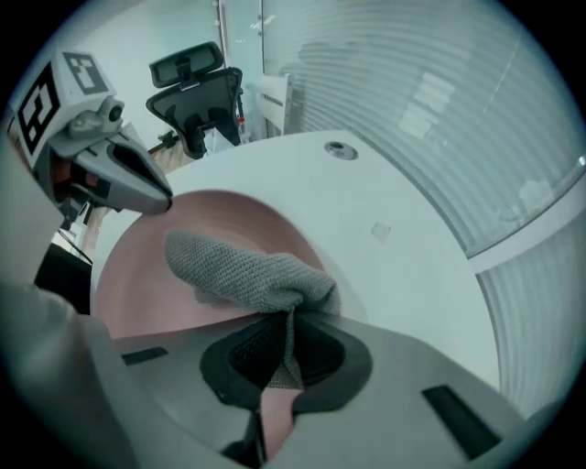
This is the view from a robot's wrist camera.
Please tell me the depth of pixel [248, 201] as seen from the camera.
0.121 m.
Checking: how far is the grey knitted cloth at [247, 268] from my camera right now?
0.100 m.
Work out whether pixel [287, 278] or pixel [179, 225] is the more distant one.
Pixel [179, 225].
please estimate depth for pixel [276, 173]
0.190 m.
Compared with pixel [281, 266], is pixel [402, 266] closer to the camera? Write 1 for yes and 0 for no.
0
How far does the camera sit from pixel [306, 113]?
0.425 m.
What distance separates pixel [281, 266] from the grey knitted cloth at [247, 268]?
0.026 m.
